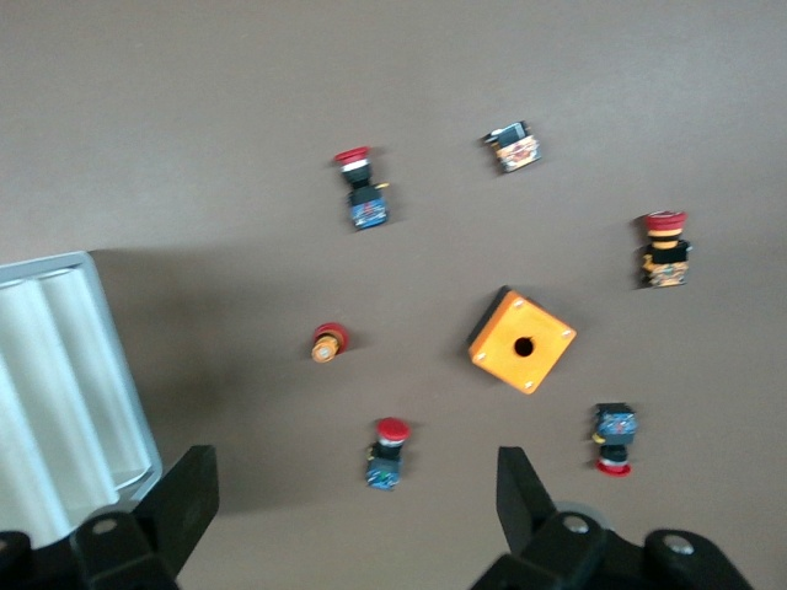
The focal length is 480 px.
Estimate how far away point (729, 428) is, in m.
0.551
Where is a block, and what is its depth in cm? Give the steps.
Location: (518, 341)
Endpoints: (495, 376), (540, 309)
Span in pixels = √((540 − 495)² + (376 − 309)²) = 81 px
Physical span ≈ 8.1 cm
Depth = focal length × physical span ÷ span in pixels = 480 × 8.1 ÷ 81 = 48.0 cm
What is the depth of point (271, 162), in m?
0.498
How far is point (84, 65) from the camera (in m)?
0.482
